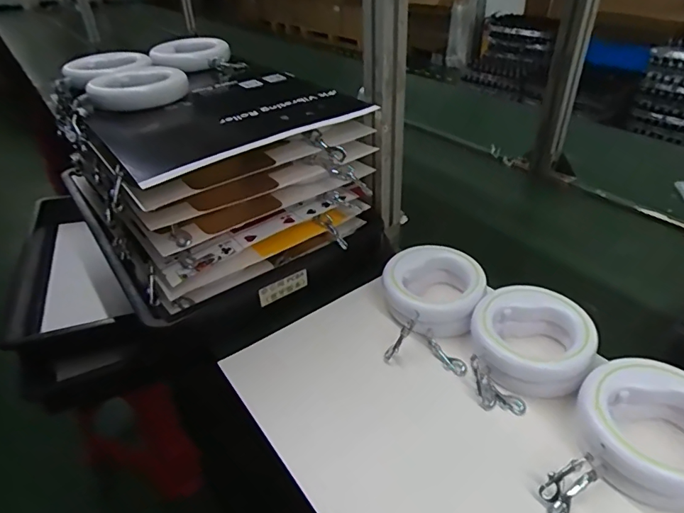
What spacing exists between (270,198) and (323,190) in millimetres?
81

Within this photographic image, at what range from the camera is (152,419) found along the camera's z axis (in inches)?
54.13

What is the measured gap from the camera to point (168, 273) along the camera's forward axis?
541mm

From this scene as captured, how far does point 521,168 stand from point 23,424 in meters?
1.570

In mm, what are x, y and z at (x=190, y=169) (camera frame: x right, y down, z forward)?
(-163, -94, 493)

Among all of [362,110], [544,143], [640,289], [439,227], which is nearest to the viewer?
[362,110]

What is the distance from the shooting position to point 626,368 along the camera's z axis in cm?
46.4

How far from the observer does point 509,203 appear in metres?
1.035

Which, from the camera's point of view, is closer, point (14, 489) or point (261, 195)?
point (261, 195)

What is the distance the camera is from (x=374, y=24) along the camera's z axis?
55.1 cm

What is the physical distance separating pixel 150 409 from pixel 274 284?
990mm

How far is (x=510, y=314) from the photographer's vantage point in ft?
1.826

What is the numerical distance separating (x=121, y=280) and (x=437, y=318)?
426 millimetres

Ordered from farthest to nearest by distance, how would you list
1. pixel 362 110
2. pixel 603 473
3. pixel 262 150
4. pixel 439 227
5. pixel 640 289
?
pixel 439 227, pixel 640 289, pixel 362 110, pixel 262 150, pixel 603 473

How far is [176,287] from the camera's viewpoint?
1.764ft

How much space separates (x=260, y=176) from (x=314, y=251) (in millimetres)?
148

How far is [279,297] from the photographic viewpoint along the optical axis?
64.6cm

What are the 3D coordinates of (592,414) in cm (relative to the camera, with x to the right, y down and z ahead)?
(24.2, 15.3, 44.1)

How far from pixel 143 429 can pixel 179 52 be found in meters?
1.104

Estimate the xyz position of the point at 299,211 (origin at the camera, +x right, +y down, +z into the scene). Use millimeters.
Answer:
(-58, -61, 621)

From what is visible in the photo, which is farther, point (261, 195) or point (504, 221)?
point (504, 221)

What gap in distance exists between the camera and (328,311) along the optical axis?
2.087 ft

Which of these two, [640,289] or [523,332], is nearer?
[523,332]
